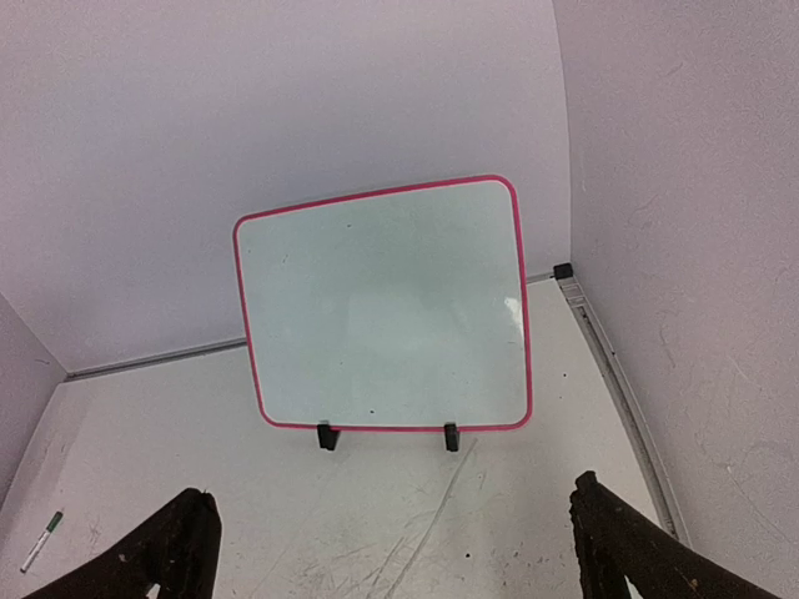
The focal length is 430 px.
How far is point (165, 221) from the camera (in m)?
0.614
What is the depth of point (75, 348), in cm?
81.8
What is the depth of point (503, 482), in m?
0.436
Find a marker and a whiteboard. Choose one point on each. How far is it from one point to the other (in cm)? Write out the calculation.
Marker: pixel (56, 517), depth: about 51.8 cm
Whiteboard: pixel (383, 298), depth: about 47.6 cm
Difference in the image plane: about 67.9 cm
Depth difference = 51.8 - 47.6 = 4.2 cm
Straight-line distance = sqrt(difference in the image plane^2 + depth difference^2) = sqrt(67.9^2 + 4.2^2) = 68.0 cm
